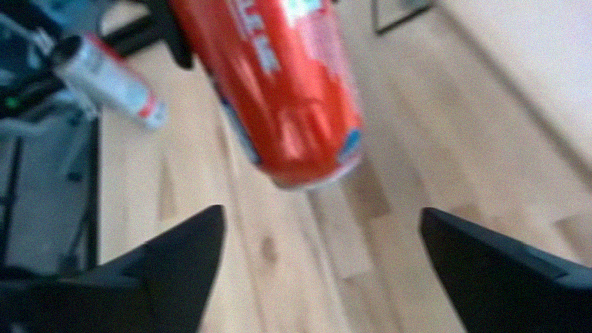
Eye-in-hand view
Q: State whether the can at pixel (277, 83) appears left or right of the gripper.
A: Left
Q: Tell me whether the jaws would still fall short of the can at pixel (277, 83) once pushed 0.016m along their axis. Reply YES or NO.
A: YES
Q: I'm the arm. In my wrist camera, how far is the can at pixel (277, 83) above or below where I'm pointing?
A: Up: 0.045m
